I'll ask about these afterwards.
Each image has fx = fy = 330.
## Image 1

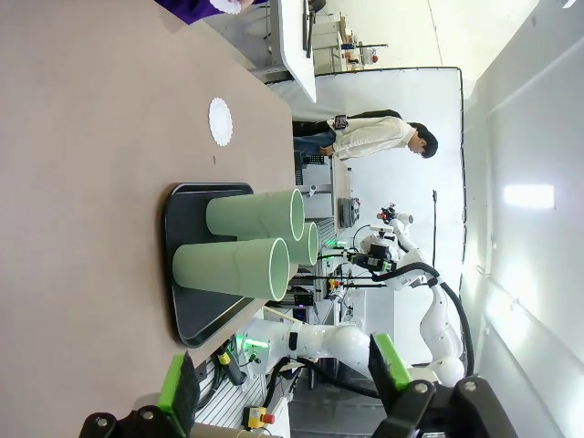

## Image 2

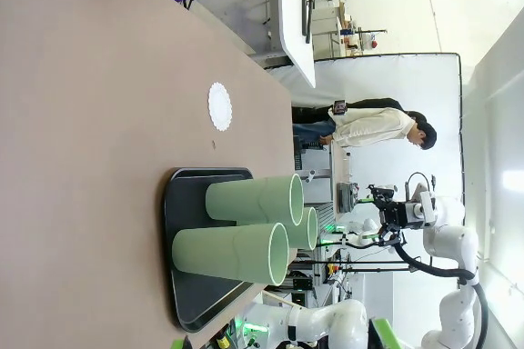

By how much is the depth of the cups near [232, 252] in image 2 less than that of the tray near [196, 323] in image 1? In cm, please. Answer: 12.0
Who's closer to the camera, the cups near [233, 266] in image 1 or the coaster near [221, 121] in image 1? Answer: cups
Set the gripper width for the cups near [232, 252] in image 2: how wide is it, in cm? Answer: 7.1
